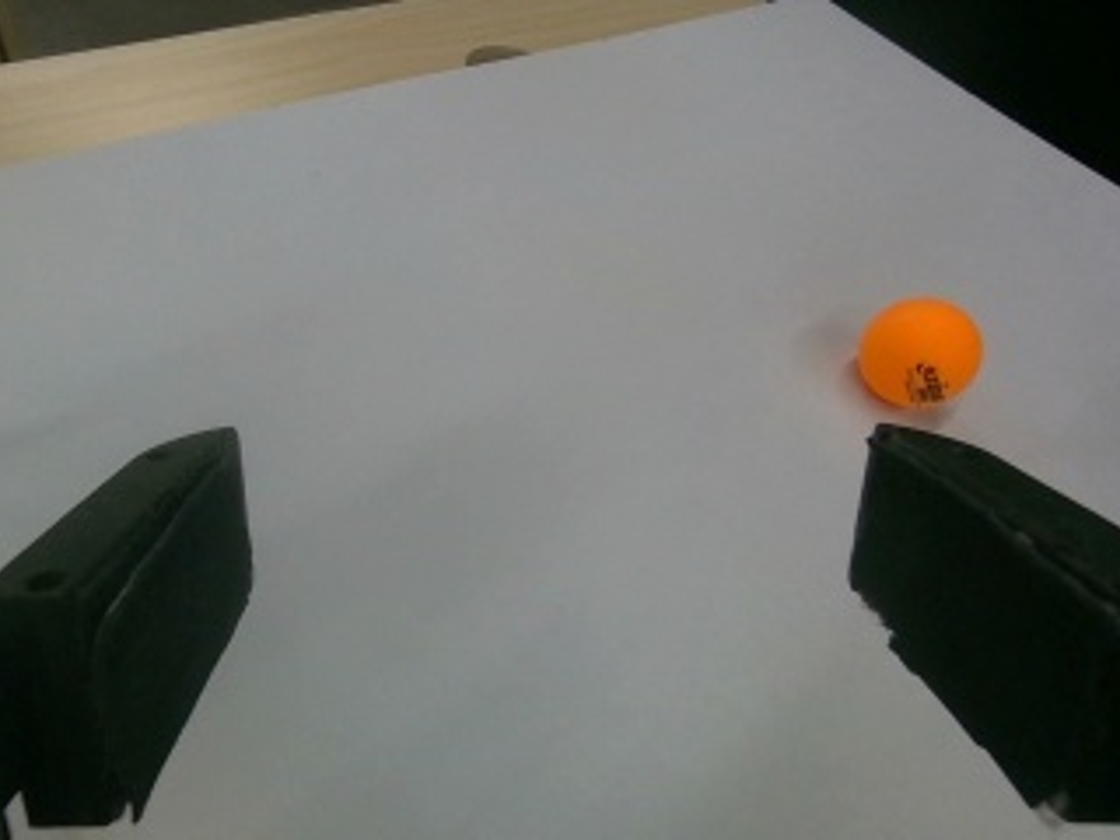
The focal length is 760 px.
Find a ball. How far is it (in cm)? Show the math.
Pixel: (918, 355)
Endpoints: (918, 299), (918, 407)
Apparent size = 407 − 299 = 108 px
Physical size ≈ 3.9 cm
Distance = focal length × physical size / apparent size = 760 × 3.9 / 108 = 27.4 cm
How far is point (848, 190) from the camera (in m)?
0.37
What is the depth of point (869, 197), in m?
0.37
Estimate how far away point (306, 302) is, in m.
0.27
